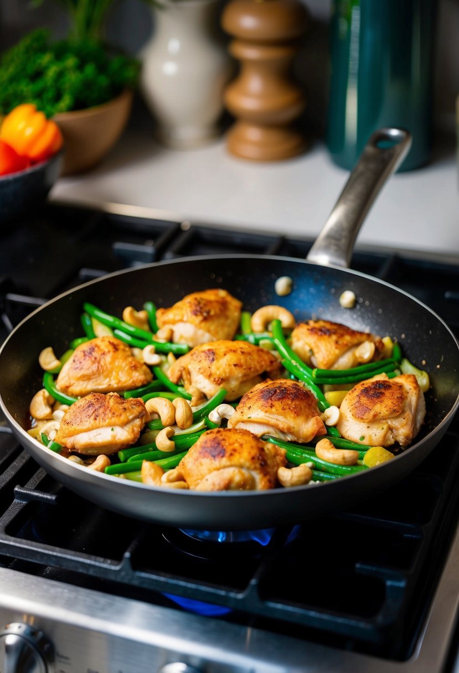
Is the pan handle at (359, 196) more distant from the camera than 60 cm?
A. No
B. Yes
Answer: B.
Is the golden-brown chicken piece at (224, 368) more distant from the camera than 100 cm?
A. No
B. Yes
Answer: A.
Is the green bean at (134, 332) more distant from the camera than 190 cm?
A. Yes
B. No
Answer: B.
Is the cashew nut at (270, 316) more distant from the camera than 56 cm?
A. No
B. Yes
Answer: B.
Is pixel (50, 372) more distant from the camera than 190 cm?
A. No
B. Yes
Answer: A.
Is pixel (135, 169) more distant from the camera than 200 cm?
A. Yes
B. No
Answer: B.
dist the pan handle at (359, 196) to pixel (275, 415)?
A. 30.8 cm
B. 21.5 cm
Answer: B.
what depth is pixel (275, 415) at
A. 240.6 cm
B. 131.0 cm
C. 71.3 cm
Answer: C.
